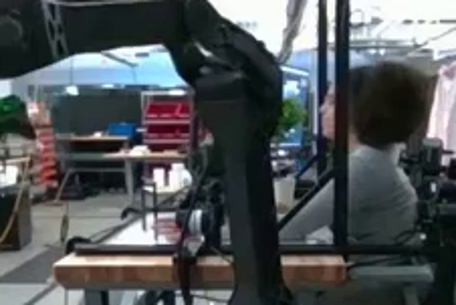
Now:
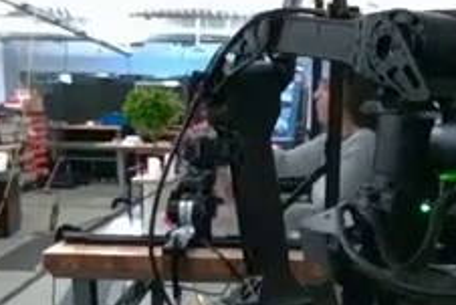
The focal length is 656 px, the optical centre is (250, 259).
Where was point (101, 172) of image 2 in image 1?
[110, 183]
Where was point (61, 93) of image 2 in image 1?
[68, 106]
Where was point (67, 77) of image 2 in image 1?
[73, 89]
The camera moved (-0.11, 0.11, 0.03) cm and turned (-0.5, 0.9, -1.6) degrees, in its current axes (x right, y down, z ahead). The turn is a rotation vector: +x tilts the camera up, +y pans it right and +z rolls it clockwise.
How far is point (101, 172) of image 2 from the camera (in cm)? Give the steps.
Same point in image 1: (110, 183)
Lens distortion: small
Corrected for the turn = (110, 183) rotated by (0.5, -0.9, 1.6) degrees = (101, 173)
Parallax in y = 173 - 172 = 1 px, too small to triangulate
Estimated depth: about 535.7 cm
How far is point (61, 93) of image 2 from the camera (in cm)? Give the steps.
Same point in image 1: (68, 106)
Lens distortion: small
Corrected for the turn = (68, 106) rotated by (0.5, -0.9, 1.6) degrees = (61, 94)
Parallax in y = 94 - 93 = 1 px, too small to triangulate
Estimated depth: about 512.8 cm
